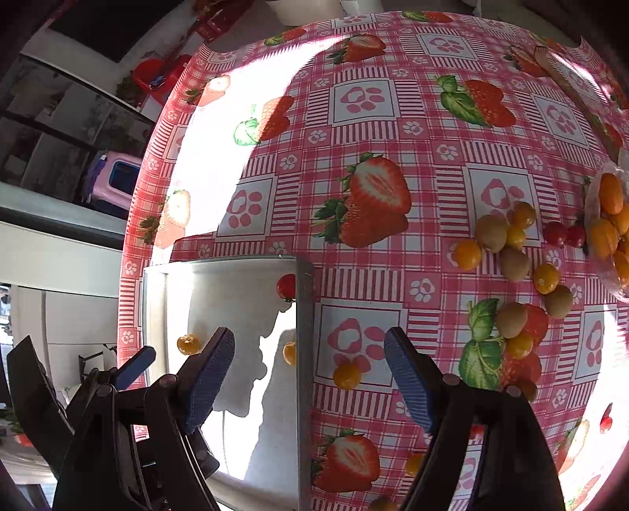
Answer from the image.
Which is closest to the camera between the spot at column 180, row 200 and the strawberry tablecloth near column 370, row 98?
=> Between the spot at column 180, row 200 and the strawberry tablecloth near column 370, row 98, the one closer to the camera is the strawberry tablecloth near column 370, row 98.
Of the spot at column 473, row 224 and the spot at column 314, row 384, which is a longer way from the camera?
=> Of the pair the spot at column 473, row 224 and the spot at column 314, row 384, the one farther out is the spot at column 314, row 384.
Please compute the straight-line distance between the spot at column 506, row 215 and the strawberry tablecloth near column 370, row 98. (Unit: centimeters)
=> The straight-line distance between the spot at column 506, row 215 and the strawberry tablecloth near column 370, row 98 is 17.6 centimetres.
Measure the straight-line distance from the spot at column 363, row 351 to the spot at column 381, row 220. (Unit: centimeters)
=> The spot at column 381, row 220 lies at a distance from the spot at column 363, row 351 of about 10.5 centimetres.
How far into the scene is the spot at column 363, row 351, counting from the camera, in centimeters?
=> The spot at column 363, row 351 sits 17.8 centimetres from the camera.
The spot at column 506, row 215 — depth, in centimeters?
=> The photo places the spot at column 506, row 215 at a depth of 14.5 centimetres.
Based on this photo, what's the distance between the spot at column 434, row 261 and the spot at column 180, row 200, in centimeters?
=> Going straight from the spot at column 434, row 261 to the spot at column 180, row 200 covers 30.8 centimetres.
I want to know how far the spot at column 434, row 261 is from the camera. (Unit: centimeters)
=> Relative to the camera, the spot at column 434, row 261 sits at a depth of 16.7 centimetres.
